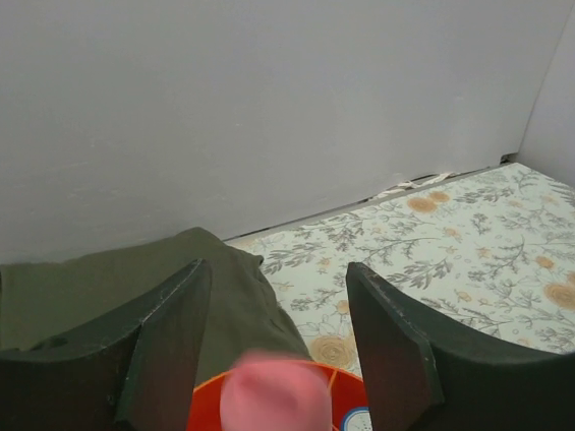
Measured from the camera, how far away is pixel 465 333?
81 millimetres

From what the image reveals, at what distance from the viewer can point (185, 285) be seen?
0.115m

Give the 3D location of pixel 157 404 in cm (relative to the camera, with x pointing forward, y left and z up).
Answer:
(8.9, 3.0, -4.3)

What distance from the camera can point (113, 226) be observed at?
16.85 inches

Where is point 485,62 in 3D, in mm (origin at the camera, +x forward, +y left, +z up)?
(586, -291, 224)

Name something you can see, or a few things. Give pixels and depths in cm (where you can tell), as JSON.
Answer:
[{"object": "folded olive-green cloth", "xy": [97, 289], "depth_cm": 35.8}, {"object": "fat pink tube", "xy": [275, 406]}]

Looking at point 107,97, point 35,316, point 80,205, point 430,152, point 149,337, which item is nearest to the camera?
point 149,337

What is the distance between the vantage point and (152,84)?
382 mm

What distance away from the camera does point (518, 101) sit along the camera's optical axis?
66.5 centimetres

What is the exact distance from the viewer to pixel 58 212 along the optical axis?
0.394 meters

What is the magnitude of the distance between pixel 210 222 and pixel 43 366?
44.3 centimetres

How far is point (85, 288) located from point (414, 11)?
1.571 ft

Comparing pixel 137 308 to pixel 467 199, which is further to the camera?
pixel 467 199

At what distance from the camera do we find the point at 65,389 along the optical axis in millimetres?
52

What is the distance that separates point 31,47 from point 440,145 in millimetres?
548

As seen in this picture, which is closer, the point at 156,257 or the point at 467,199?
the point at 156,257

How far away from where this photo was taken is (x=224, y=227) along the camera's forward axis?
1.637 feet

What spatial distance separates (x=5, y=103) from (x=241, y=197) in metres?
0.254
